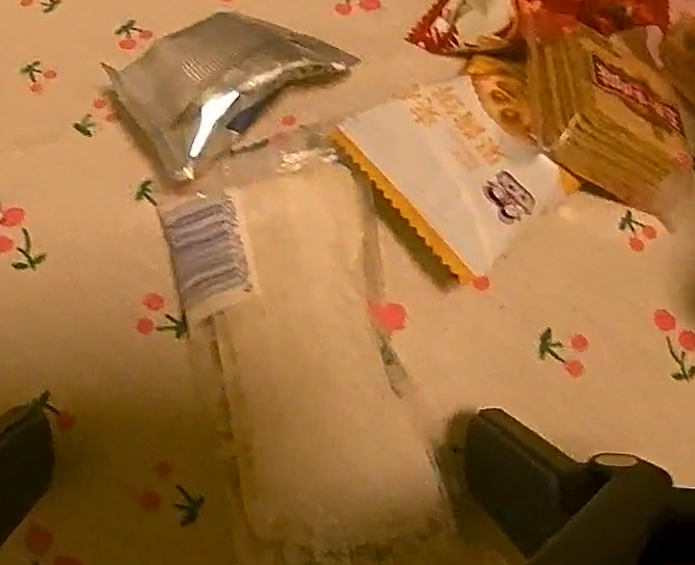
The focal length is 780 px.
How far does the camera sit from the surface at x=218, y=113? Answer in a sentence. I'd say 7.1 inches.
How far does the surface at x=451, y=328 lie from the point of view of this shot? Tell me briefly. About 6.8 inches.
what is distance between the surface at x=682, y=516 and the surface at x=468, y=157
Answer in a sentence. They're about 4.3 inches apart.
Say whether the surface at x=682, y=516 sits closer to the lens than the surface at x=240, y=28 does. Yep.
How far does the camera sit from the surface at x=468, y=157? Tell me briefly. 7.0 inches.
